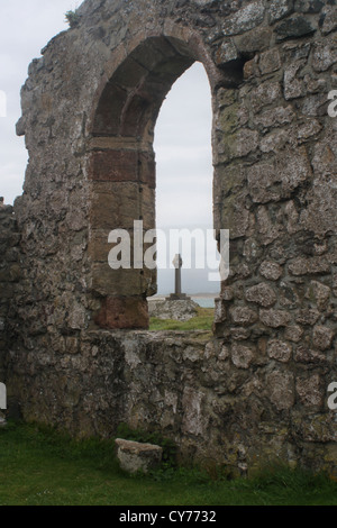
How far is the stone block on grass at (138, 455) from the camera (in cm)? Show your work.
Endpoints: (116, 454), (162, 454)
True span ≈ 32.4 cm
Span in the image = 162 - 116 = 46 px
Focal length ≈ 580 px
Distance from the camera = focal length * true span / span in the image = 580 * 32.4 / 46 = 408.5 cm
